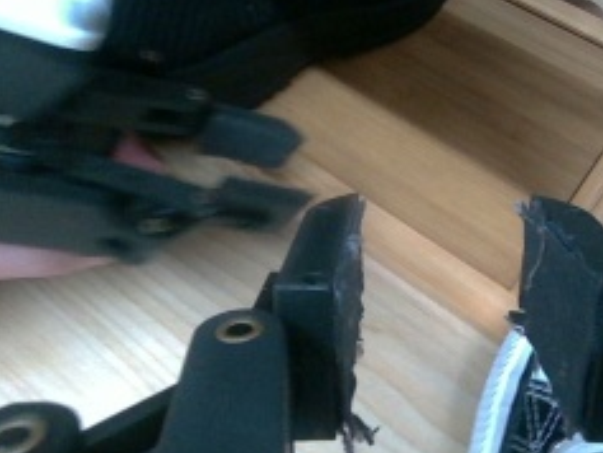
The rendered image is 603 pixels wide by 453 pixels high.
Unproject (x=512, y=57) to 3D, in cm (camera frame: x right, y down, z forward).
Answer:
(12.8, -10.3, 32.0)

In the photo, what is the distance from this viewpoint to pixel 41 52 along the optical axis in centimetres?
15.4

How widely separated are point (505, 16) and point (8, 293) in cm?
31.4

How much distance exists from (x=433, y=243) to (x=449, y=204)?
0.94 inches

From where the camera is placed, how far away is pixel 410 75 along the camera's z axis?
0.317 meters

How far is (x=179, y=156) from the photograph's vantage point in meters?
0.284

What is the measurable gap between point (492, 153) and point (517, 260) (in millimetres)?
65

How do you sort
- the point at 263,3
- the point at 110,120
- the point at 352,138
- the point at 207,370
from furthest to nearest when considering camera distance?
the point at 352,138, the point at 263,3, the point at 110,120, the point at 207,370

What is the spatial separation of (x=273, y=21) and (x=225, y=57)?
0.031m

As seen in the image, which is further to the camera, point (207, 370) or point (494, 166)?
point (494, 166)

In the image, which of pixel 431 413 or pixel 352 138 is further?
pixel 352 138

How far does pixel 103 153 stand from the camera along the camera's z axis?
220 millimetres

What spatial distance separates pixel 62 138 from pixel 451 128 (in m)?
0.191

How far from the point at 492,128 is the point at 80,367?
0.229 meters

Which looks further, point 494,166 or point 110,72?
point 494,166

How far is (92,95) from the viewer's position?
0.652 feet

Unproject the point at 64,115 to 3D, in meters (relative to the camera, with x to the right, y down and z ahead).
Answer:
(-0.074, -0.036, 0.190)

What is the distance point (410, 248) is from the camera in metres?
0.251

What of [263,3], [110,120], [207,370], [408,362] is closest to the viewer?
[207,370]

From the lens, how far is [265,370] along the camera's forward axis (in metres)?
0.064

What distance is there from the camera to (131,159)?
236mm

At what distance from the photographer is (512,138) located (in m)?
0.288

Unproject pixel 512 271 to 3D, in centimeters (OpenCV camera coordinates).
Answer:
(9.8, 2.1, 24.6)
